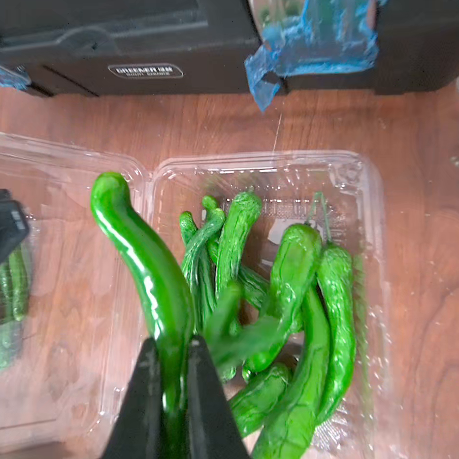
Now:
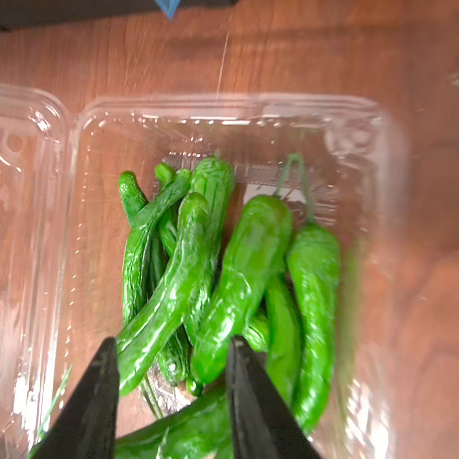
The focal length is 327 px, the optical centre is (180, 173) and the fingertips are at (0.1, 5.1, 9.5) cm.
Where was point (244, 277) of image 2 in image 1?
[289, 285]
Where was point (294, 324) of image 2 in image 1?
[325, 321]
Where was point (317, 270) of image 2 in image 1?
[341, 277]
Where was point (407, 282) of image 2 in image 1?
[426, 310]
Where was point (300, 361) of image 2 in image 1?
[331, 350]
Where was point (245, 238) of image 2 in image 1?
[287, 257]
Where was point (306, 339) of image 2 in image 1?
[335, 331]
